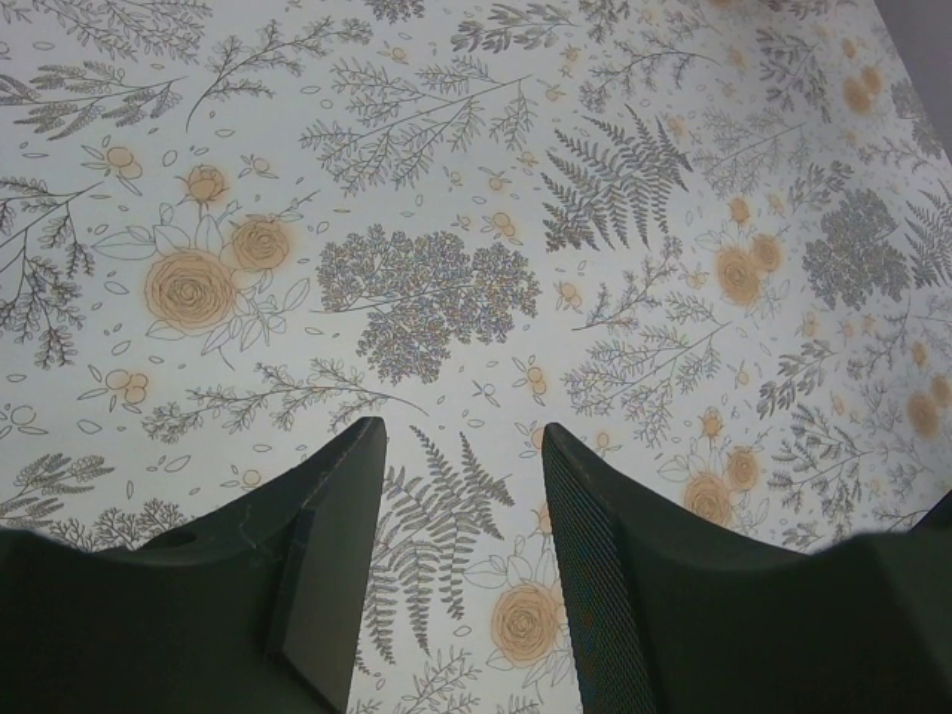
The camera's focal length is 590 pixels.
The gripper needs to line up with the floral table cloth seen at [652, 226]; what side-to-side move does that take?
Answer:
right: 13.0 centimetres
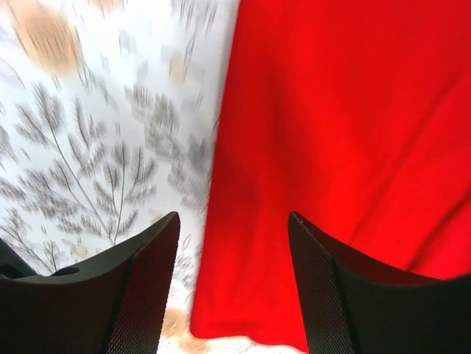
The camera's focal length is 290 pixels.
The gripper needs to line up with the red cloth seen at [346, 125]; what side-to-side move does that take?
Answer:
right: 6.2 centimetres
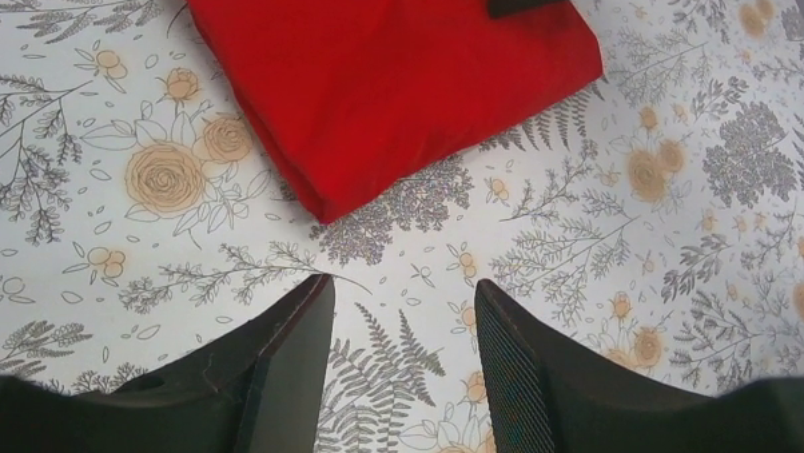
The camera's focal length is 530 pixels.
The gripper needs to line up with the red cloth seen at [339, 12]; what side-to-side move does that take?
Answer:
left: 3.9 centimetres
